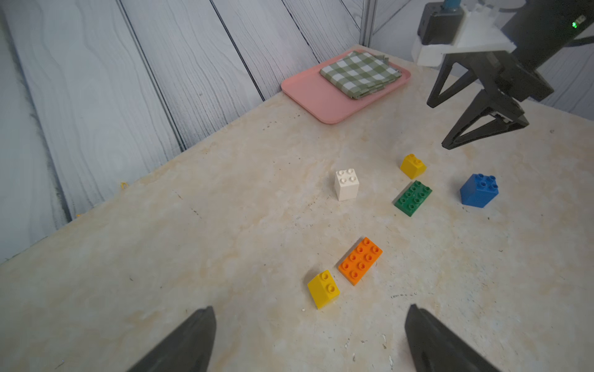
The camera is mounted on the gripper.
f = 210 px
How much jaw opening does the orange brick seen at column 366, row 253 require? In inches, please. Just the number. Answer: 1.2
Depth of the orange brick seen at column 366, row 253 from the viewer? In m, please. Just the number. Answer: 0.298
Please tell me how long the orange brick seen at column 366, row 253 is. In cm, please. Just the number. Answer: 6.2
